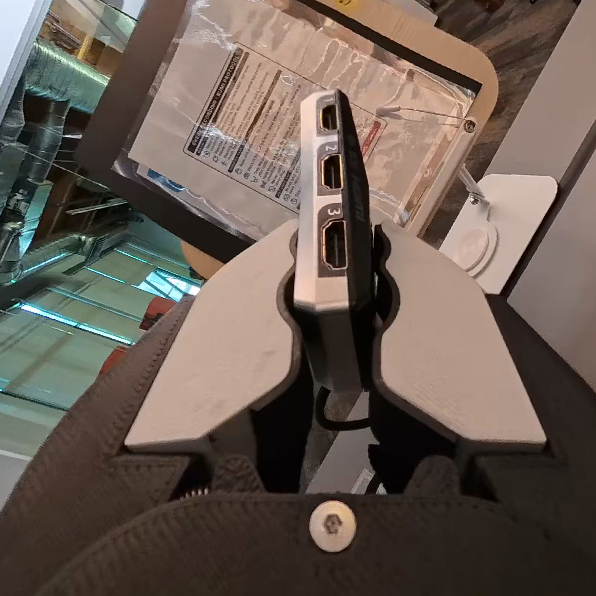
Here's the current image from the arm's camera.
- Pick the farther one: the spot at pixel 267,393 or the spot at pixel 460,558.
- the spot at pixel 267,393
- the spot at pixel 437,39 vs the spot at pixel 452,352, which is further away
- the spot at pixel 437,39
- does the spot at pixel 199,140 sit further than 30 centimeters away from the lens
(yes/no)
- yes
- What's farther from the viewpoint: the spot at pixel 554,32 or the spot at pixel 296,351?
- the spot at pixel 554,32
